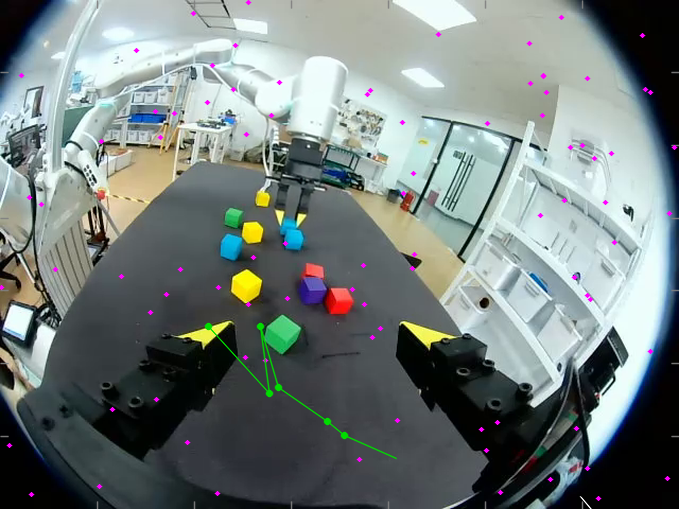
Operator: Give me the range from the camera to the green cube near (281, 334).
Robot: ~23.7 cm
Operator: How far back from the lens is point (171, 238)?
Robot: ~34.5 cm
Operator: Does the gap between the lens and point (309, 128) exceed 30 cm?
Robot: yes
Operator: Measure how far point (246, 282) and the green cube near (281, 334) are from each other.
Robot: ~9.2 cm
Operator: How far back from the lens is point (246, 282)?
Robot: ~28.8 cm
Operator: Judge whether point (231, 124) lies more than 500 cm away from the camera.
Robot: no
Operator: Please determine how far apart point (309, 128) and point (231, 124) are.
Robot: ~295.7 cm
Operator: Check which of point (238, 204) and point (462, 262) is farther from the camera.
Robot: point (462, 262)
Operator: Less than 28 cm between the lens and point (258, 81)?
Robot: no
